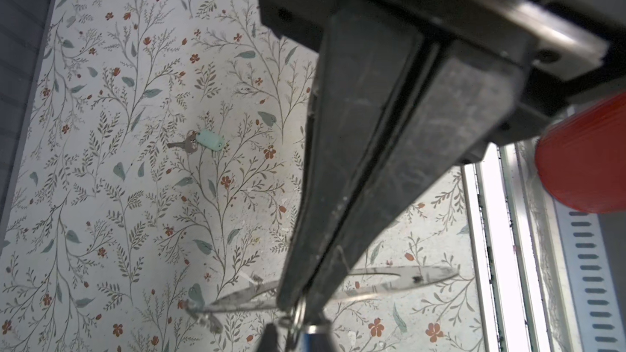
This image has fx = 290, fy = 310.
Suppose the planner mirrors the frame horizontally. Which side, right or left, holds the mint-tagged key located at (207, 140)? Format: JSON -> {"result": "right"}
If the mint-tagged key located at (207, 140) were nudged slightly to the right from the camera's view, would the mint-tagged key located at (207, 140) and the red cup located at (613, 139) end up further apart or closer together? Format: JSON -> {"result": "closer together"}
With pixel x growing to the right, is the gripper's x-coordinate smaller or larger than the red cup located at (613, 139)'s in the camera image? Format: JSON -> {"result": "smaller"}
